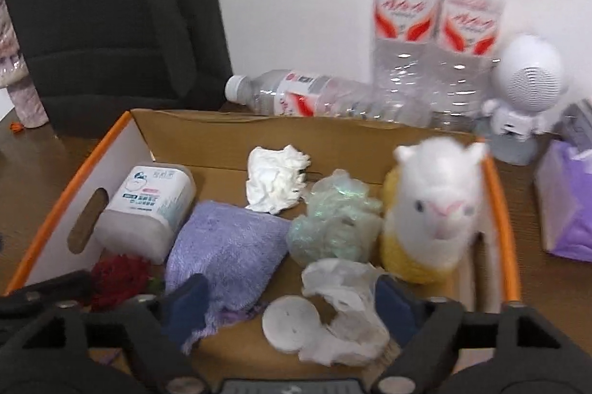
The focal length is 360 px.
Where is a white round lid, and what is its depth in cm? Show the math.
Location: (290, 320)
Edges: (267, 340), (312, 304)
Size in pixels = √((312 − 267)² + (340 − 304)²) = 58 px
Actual size ≈ 3.9 cm
Depth = focal length × actual size ÷ size in pixels = 360 × 3.9 ÷ 58 = 24.2 cm
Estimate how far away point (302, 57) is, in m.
0.399
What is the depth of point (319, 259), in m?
0.236
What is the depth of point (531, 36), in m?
0.271
